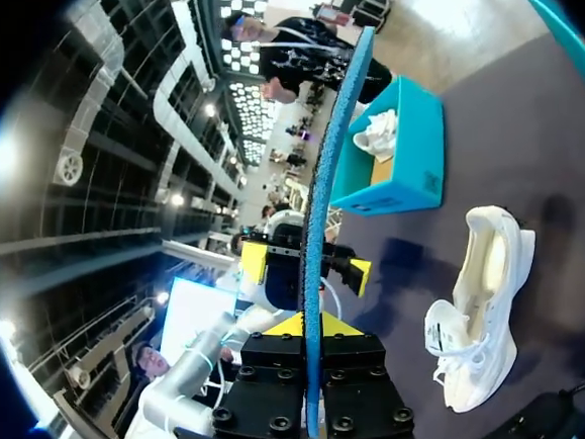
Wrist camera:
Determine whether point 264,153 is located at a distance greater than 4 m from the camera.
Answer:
yes
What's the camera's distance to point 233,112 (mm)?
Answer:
7095 mm
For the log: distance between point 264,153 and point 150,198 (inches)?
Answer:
161.0 in
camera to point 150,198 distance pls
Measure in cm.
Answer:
527.7 cm
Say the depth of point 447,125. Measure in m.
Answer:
0.376 m
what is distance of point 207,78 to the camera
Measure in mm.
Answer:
5380 mm
